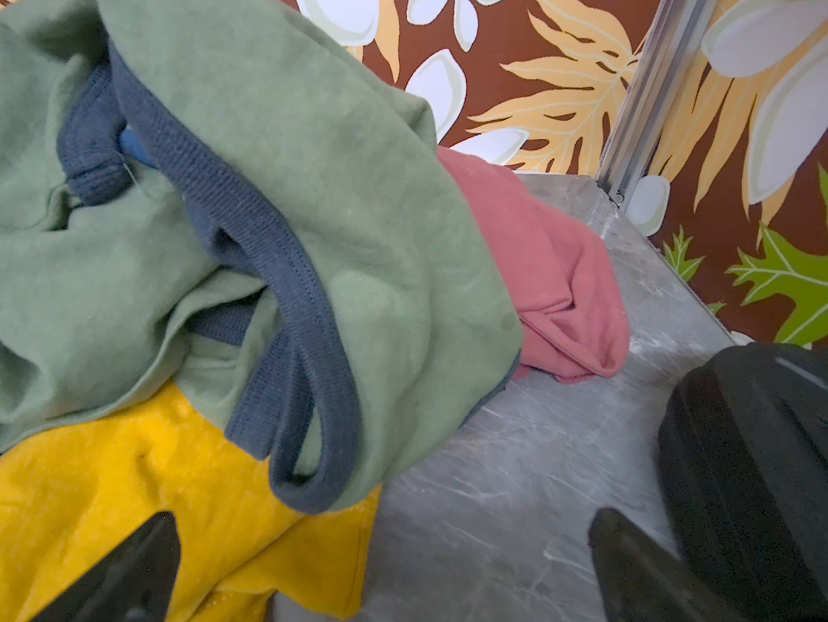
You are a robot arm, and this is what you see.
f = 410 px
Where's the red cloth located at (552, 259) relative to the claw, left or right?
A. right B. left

A. right

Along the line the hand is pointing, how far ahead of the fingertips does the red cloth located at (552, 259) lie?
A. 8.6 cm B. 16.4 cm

B. 16.4 cm

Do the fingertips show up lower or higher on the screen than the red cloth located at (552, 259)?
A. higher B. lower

B. lower

